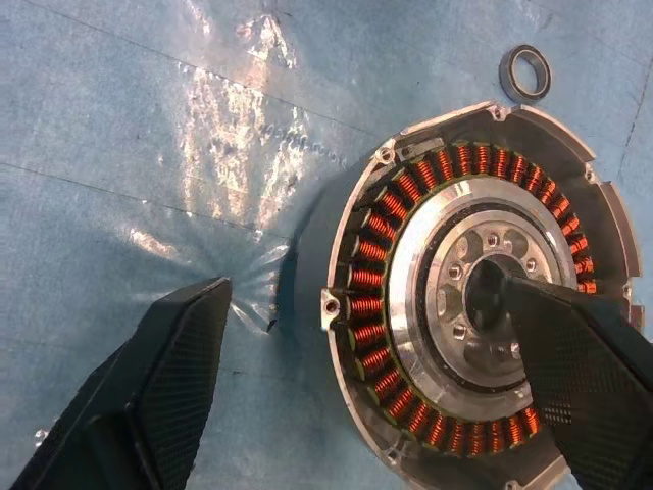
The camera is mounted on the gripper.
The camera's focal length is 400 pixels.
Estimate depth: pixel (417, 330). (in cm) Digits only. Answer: 10.3
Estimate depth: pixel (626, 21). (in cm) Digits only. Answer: 18.7
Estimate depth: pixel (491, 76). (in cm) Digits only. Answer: 15.3
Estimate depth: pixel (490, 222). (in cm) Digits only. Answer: 11.1
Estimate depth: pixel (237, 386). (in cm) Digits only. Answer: 11.3
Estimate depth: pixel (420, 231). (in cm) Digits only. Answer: 10.6
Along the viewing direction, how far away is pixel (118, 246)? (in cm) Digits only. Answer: 10.3
